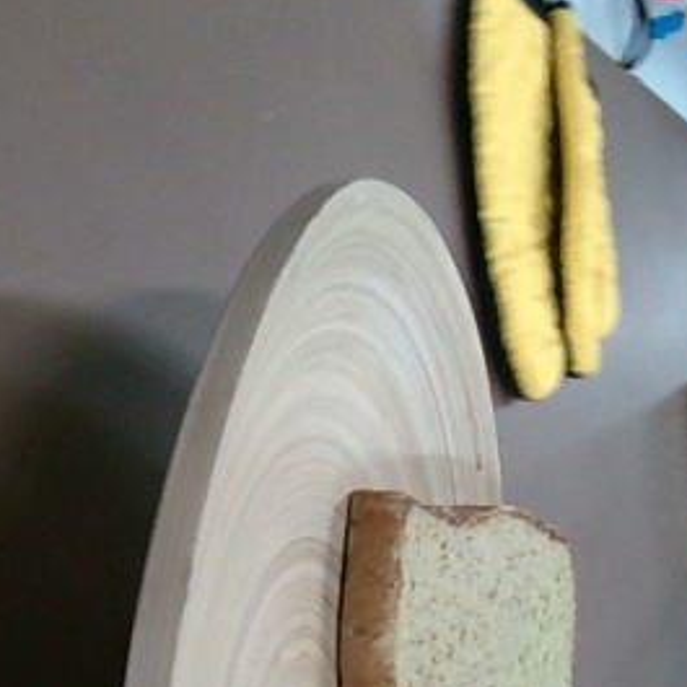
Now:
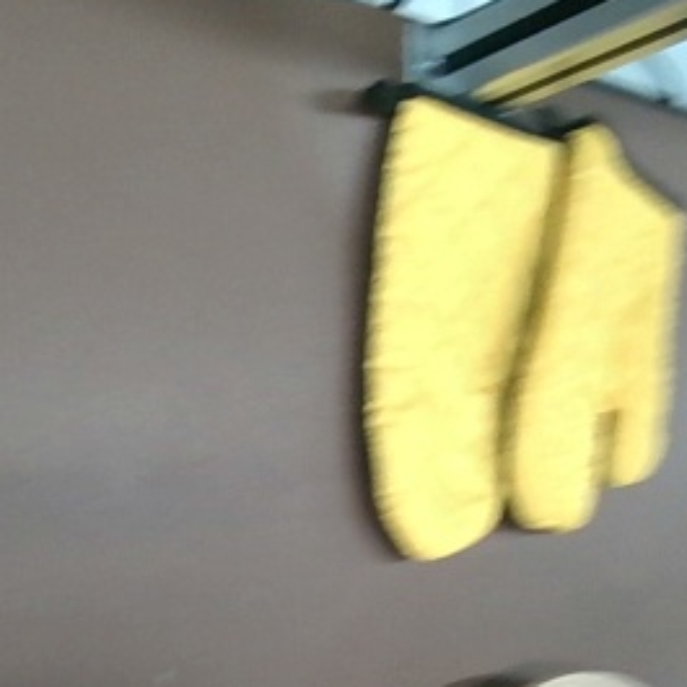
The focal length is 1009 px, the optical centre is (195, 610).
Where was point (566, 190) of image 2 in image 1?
[559, 64]
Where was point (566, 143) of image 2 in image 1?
[551, 23]
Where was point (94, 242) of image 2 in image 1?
[319, 74]
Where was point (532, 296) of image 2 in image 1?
[550, 161]
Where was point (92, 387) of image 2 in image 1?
hidden
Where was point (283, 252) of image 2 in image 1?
[415, 104]
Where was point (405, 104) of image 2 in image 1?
out of view
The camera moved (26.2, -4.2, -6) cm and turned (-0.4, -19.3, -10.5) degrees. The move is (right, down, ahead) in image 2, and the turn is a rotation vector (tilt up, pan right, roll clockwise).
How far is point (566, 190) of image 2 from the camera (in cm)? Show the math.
Same point in image 1: (559, 64)
Lens distortion: small
With the camera's turn undone = (559, 64) rotated by (0.4, 19.3, 10.5) degrees = (1147, 54)
Disparity in x = 1147 − 566 = 581 px
Pixels from centre = 1147 − 195 = 952 px
Depth = (focal length × move right − pixels from centre × move ahead) ÷ disparity = (1009 × 26.2 − 952 × (-6)) ÷ 581 = (26435.8 − (-5712)) ÷ 581 = 32147.8 ÷ 581 = 55.3 cm
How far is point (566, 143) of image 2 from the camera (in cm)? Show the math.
Same point in image 1: (551, 23)
Lens distortion: too large to triangulate
Estimated depth ≈ 55.1 cm
